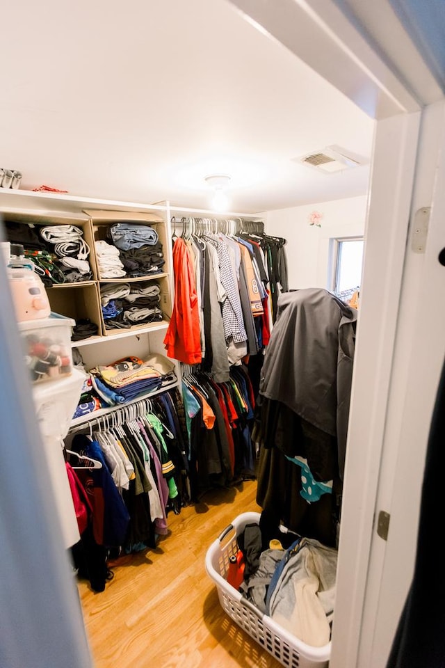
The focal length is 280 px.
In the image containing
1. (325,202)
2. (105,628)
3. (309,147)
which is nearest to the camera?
(309,147)

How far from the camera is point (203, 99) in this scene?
31.3 inches

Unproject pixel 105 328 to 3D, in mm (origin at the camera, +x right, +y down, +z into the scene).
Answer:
(-680, -34, 1630)

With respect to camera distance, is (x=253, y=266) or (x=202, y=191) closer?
(x=202, y=191)

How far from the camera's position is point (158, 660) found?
49.6 inches

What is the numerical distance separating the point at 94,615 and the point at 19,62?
221 cm

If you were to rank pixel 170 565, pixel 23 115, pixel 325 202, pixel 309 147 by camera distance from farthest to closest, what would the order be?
pixel 325 202, pixel 170 565, pixel 309 147, pixel 23 115

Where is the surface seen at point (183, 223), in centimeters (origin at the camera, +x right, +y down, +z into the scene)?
(-28, -79, 202)

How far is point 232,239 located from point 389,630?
6.74ft

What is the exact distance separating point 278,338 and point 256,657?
4.72ft

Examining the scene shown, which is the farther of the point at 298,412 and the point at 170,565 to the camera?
the point at 170,565

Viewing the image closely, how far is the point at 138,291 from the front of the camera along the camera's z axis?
5.88ft

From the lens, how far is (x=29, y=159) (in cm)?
115

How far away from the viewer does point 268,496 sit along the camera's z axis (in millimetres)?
1506

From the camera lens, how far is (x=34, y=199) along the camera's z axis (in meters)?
1.44

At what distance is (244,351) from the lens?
1.97 m

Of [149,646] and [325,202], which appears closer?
[149,646]

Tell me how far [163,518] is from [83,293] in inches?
58.6

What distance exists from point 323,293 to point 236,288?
825 millimetres

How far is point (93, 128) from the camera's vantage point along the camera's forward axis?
0.92 metres

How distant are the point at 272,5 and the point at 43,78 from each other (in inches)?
25.9

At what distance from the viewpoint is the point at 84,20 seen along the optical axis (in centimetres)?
54

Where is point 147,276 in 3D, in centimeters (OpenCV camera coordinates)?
(-47, -36, 175)
